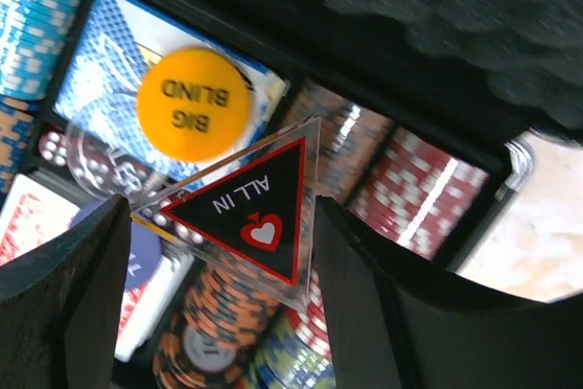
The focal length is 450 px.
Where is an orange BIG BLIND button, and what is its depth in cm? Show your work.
Pixel: (193, 105)
Edges: (136, 105), (254, 105)
Size in pixels = 254 - 136 = 118 px
Actual size ≈ 5.1 cm
Distance = focal length × actual size / size in pixels = 450 × 5.1 / 118 = 19.4 cm
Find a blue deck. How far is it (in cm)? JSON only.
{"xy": [110, 65], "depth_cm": 20.2}
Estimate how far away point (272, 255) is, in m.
0.15
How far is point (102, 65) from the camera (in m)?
0.20
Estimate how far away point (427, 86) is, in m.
0.17
